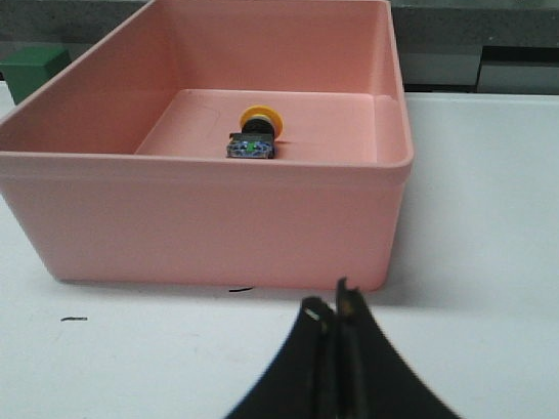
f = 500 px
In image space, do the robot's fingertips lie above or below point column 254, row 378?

above

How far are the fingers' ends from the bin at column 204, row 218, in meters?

0.185 m

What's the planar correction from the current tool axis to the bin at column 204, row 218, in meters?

left by 0.072 m / down by 0.042 m

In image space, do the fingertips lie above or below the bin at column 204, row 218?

below

